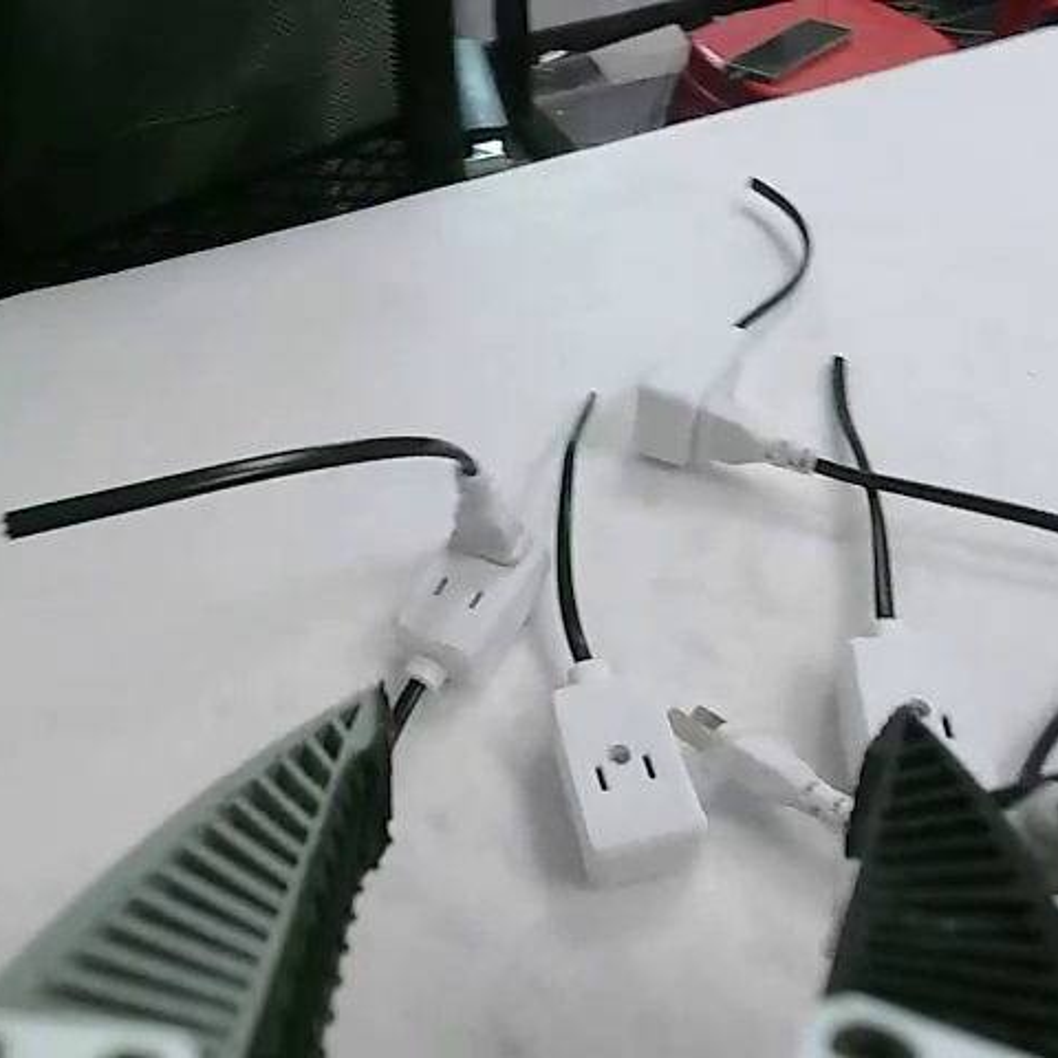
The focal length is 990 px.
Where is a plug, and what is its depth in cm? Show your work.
Pixel: (638, 816)
Edges: (595, 660), (654, 875)
Span in the image = √((654 − 595)² + (875 − 660)²) = 223 px
True span ≈ 6.1 cm
Depth = focal length × true span / span in the image = 990 × 6.1 / 223 = 27.1 cm
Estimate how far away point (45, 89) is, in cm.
60.8
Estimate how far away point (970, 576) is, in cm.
30.5
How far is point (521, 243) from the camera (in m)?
0.464
